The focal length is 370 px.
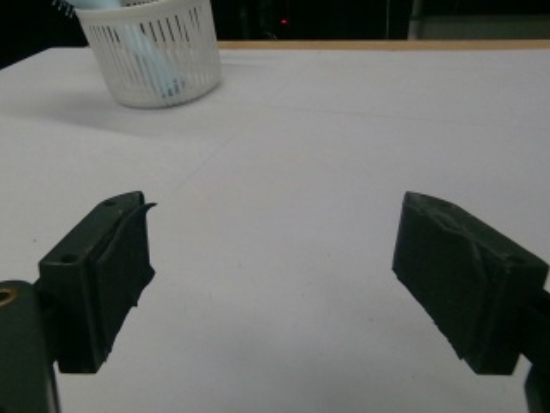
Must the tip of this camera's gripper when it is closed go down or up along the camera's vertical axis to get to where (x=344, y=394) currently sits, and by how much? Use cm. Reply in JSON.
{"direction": "down", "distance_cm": 6.3}

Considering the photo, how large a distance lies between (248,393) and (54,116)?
370mm

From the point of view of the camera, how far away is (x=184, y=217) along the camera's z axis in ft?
0.739

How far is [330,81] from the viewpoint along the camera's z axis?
360 millimetres

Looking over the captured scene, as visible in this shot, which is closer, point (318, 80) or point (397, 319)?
point (397, 319)

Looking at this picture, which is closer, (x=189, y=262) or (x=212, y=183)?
(x=189, y=262)

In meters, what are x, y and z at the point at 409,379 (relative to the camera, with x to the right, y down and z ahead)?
(0.050, 0.064, 0.143)

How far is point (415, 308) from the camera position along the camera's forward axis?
0.166m

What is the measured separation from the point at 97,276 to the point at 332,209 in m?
0.165

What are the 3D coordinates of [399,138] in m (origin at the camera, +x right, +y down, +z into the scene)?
(0.086, -0.047, 0.267)

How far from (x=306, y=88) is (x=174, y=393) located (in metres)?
0.286

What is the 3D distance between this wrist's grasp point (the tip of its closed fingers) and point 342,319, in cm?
7.3

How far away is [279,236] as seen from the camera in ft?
0.674

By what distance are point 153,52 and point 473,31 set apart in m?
1.527

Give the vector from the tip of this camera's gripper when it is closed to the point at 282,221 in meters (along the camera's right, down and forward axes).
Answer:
(0.005, 0.002, 0.102)

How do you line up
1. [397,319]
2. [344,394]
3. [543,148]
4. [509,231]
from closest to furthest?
[344,394] < [397,319] < [509,231] < [543,148]

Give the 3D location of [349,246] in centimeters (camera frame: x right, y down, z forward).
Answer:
(3.8, 2.1, 19.5)

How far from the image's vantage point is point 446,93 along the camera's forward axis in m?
0.311

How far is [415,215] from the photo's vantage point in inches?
3.66

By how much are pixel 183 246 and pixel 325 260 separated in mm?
78

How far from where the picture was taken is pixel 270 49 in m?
0.463

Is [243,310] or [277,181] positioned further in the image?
[277,181]

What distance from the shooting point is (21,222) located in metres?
0.238

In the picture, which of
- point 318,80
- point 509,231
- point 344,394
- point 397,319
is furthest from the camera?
point 318,80

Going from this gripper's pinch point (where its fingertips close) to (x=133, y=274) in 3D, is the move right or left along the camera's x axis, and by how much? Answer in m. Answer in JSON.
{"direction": "left", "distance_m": 0.032}

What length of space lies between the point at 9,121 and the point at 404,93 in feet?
1.325

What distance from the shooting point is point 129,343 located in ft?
0.530
